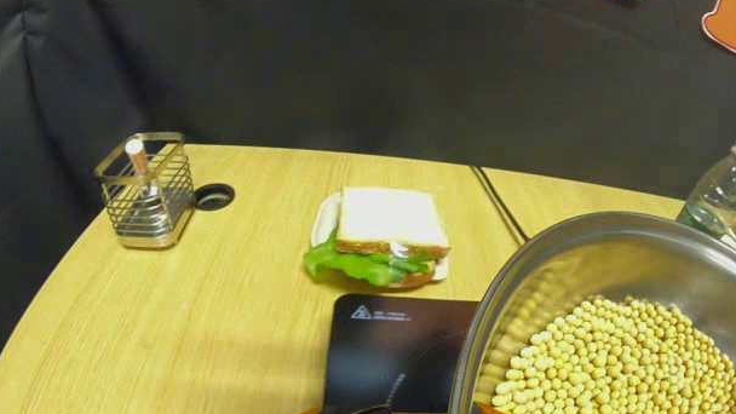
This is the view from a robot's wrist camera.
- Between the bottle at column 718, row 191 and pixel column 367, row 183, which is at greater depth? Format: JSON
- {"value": "pixel column 367, row 183"}
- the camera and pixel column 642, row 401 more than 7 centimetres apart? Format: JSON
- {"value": true}
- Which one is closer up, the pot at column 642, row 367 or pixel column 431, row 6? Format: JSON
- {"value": "pot at column 642, row 367"}
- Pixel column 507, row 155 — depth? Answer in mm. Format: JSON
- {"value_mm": 610}
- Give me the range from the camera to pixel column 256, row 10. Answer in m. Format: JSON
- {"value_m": 0.470}
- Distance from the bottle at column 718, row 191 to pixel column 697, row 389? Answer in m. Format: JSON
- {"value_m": 0.246}
